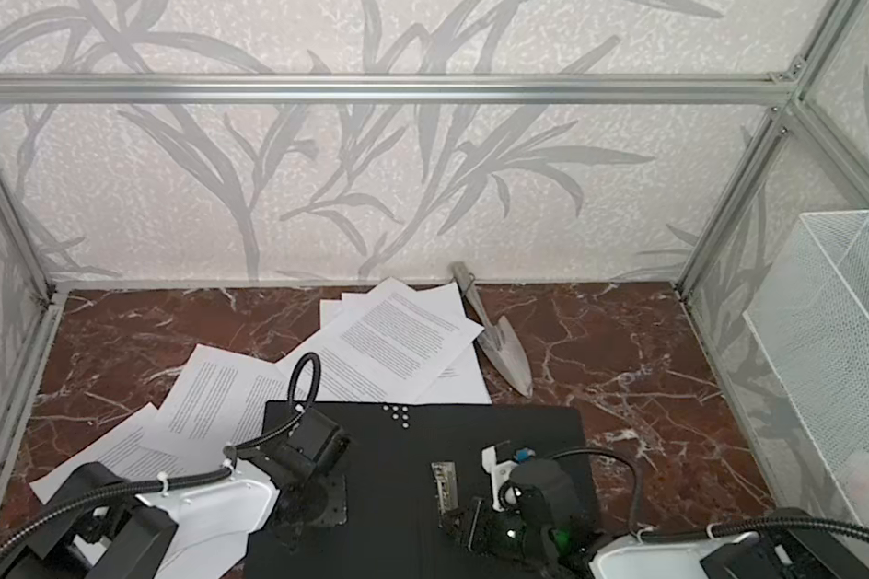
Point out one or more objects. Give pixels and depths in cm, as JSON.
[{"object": "metal garden trowel", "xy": [497, 335], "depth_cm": 116.1}]
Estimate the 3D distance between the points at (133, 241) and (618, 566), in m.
0.93
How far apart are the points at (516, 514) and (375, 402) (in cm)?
31.8
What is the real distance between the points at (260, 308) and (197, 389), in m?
0.20
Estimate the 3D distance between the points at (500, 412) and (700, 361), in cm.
37.4
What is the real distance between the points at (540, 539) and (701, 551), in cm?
22.2
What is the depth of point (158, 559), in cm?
50.3
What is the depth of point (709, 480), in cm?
99.5
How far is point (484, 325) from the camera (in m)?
1.17
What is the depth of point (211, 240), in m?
1.21
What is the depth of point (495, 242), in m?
1.23
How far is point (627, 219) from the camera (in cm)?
118.7
